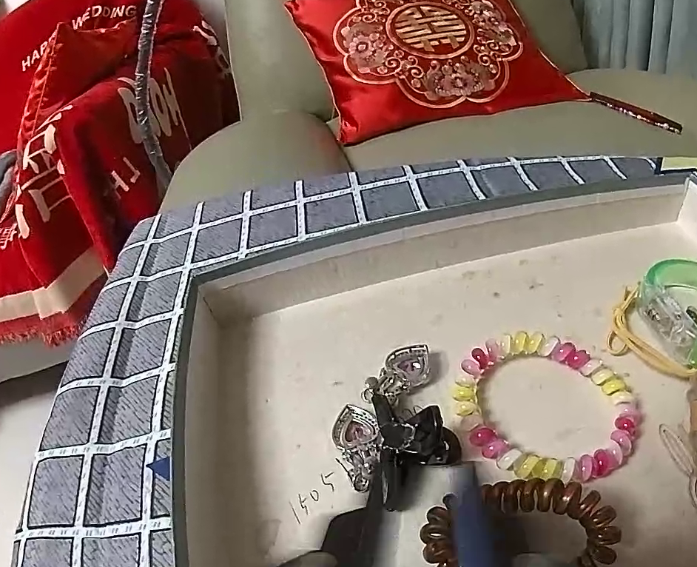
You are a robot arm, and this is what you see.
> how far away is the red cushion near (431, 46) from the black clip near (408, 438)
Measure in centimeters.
68.8 centimeters
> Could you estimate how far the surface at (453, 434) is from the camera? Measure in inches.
6.0 inches
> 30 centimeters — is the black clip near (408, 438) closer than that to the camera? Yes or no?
yes
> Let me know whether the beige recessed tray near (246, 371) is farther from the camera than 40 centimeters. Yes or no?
no
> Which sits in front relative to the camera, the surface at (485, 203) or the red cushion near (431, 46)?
the surface at (485, 203)
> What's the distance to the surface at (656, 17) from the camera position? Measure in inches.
27.7 inches
